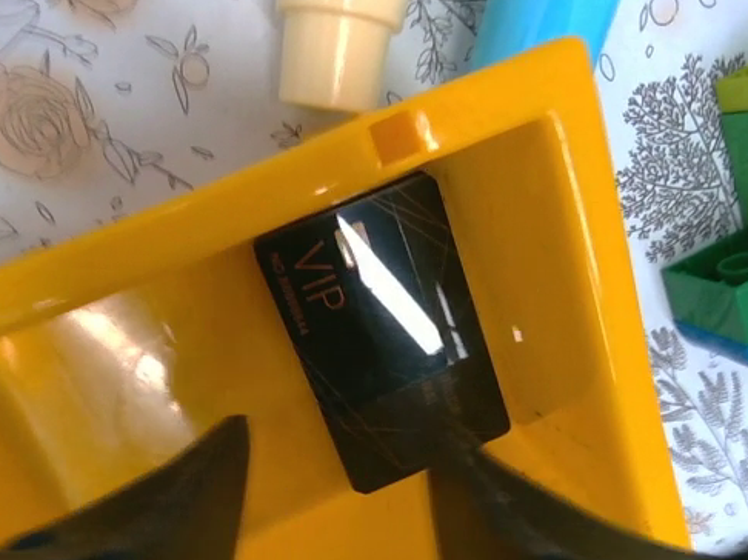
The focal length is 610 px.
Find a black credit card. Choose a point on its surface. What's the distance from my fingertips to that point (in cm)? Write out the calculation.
Where the fingertips would meet: at (334, 429), depth ≈ 14.9 cm
Black credit card: at (365, 280), depth ≈ 17.4 cm
Ahead = object depth − fingertip depth = 17.4 − 14.9 = 2.5 cm
Right of the fingertips ≈ 0.9 cm
Down from the fingertips ≈ -3.9 cm
Straight-line distance = √(ahead² + right² + down²) = √(2.5² + 0.9² + (-3.9)²) = 4.7 cm
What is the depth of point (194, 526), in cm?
11.4
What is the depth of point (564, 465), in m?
0.165
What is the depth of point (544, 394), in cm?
15.6
